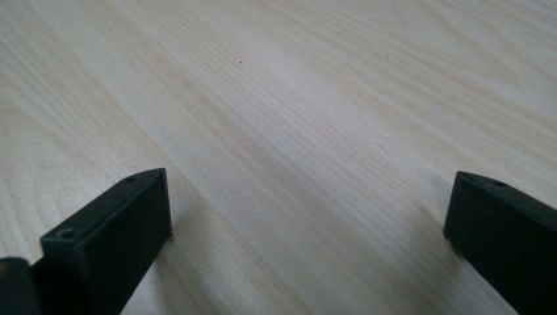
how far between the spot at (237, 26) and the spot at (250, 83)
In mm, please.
Estimated: 38 millimetres.
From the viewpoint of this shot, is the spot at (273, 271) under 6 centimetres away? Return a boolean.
False
